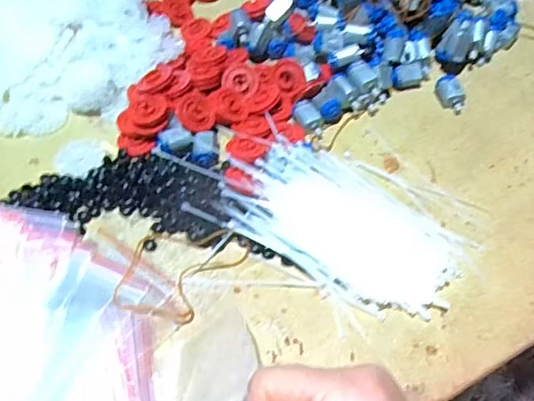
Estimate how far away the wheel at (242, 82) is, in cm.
44.0
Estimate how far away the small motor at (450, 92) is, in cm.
43.4
